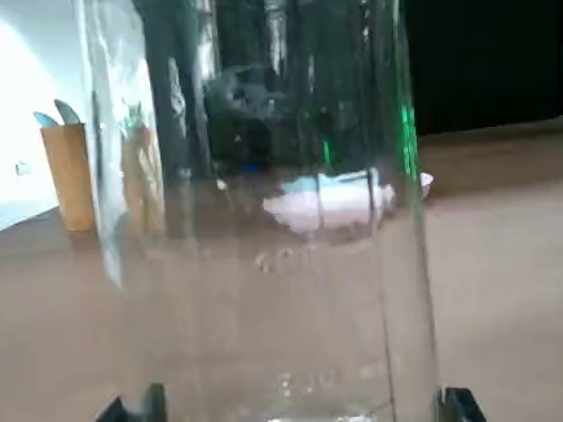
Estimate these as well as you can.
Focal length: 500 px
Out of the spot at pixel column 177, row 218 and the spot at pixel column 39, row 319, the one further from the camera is the spot at pixel column 39, row 319.
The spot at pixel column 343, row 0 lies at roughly 9.7 cm from the camera.
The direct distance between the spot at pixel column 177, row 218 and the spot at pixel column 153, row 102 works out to 2.3 cm.
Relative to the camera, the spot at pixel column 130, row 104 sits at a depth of 9.7 cm.
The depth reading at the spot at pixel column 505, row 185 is 54.6 cm.
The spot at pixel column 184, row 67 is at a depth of 9.5 cm.
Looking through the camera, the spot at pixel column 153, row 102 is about 9.7 cm away.
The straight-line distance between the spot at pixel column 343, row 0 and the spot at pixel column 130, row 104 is 4.5 cm.
